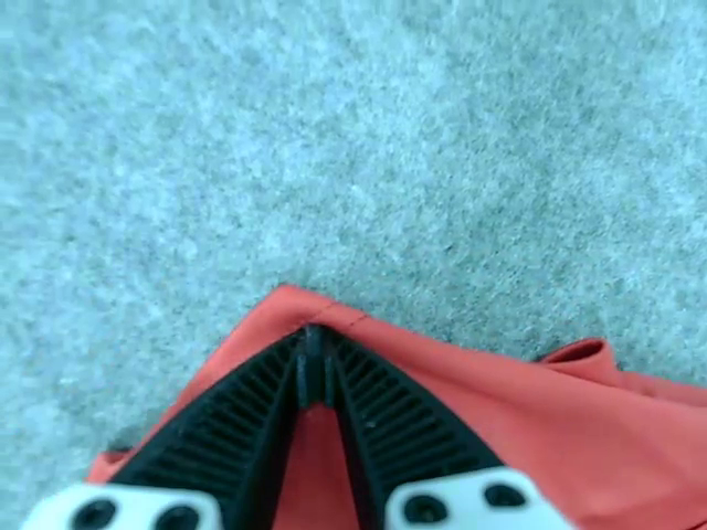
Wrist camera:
Distance of the red shirt @ (519,432) from the lens? Answer in cm. Round it. Answer: About 13 cm.
Distance of the spot at (652,154) from the lens? Answer in cm. Round it. Answer: About 13 cm.
Distance of the spot at (584,352) from the lens? Answer in cm. Round it. Answer: About 14 cm.
Distance of the spot at (473,288) from the lens? Answer in cm. Round it. Answer: About 13 cm.
Distance of the spot at (656,85) from the lens? Answer in cm. Round it. Answer: About 13 cm.
Distance of the spot at (669,173) from the lens? Answer in cm. Round it. Answer: About 13 cm.
What is the distance between the red shirt @ (519,432) and the spot at (656,85), measured point to point? Answer in cm. Round it. Answer: About 9 cm.
